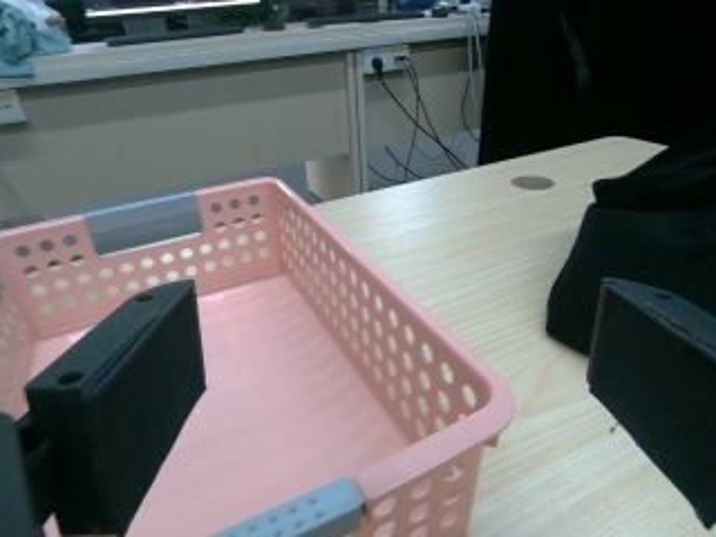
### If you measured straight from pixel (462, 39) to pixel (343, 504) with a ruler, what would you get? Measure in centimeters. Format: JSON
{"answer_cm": 191.1}

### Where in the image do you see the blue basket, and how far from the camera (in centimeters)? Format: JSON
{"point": null, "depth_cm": null}

